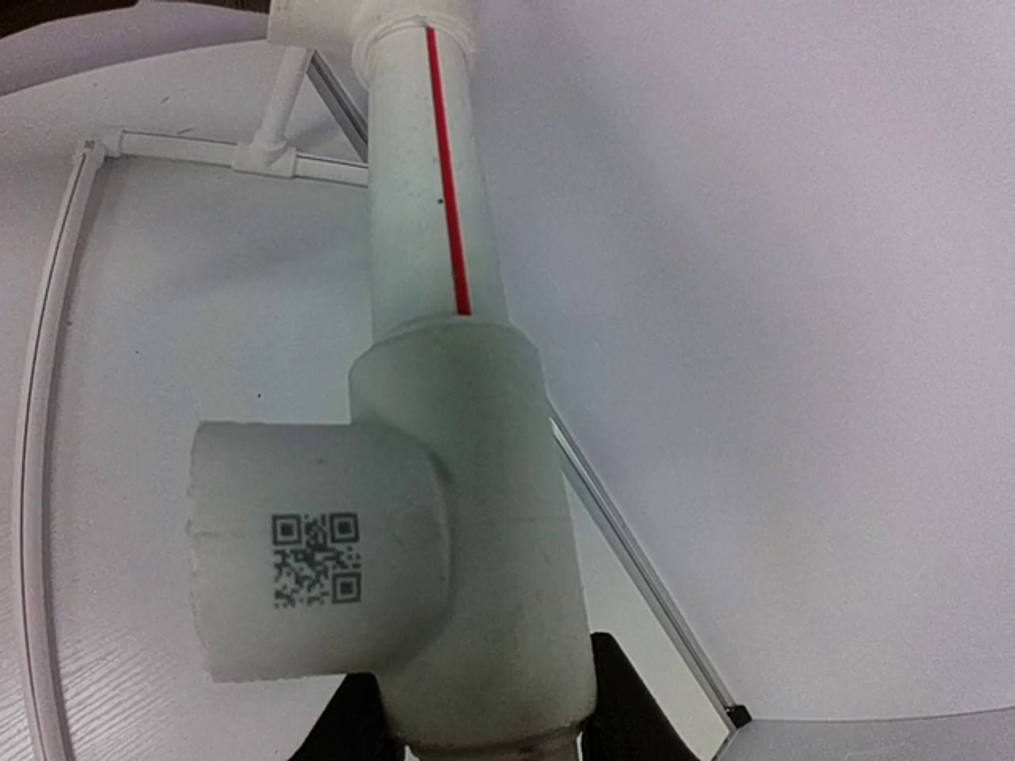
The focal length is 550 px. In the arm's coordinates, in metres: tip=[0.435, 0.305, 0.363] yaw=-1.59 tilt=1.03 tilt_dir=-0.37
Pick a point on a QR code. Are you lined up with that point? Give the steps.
QR code: at (319, 563)
Spot straight below the gripper: (269, 631)
Gap right in the picture ≈ -0.042 m (measured in the arm's xy plane; from this camera angle, the point appears right of the landing spot)
Gap up in the picture ≈ 0.010 m
Picture right, in the arm's axes = (cos(yaw), sin(yaw)) = (cos(-1.59), sin(-1.59)) = (-0.019, -1.000)
Picture up, in the arm's axes = (-sin(yaw), cos(yaw)) = (1.000, -0.019)
Move = gap right * picture right + gap up * picture up = -0.042 * (-0.019, -1.000) + 0.010 * (1.000, -0.019) = (0.011, 0.042) m
Target = tip + move = (0.435, 0.305) + (0.011, 0.042) = (0.446, 0.347) m
Length of the move = sqrt(0.011^2 + 0.042^2) = 0.043 m
Lined up (within 0.02 m)? 0.043 >= 0.02, so no
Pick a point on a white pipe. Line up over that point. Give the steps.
White pipe: at (34, 413)
Spot straight below the gripper: (269, 631)
Gap right in the picture ≈ -0.228 m
Gap up in the picture ≈ 0.134 m
Picture right, in the arm's axes = (cos(yaw), sin(yaw)) = (cos(-1.59), sin(-1.59)) = (-0.019, -1.000)
Picture up, in the arm's axes = (-sin(yaw), cos(yaw)) = (1.000, -0.019)
Move = gap right * picture right + gap up * picture up = -0.228 * (-0.019, -1.000) + 0.134 * (1.000, -0.019) = (0.138, 0.225) m
Target = tip + move = (0.435, 0.305) + (0.138, 0.225) = (0.573, 0.530) m
Length of the move = sqrt(0.138^2 + 0.225^2) = 0.264 m
Lined up before moving (within 0.02 m)? 0.264 >= 0.02, so no
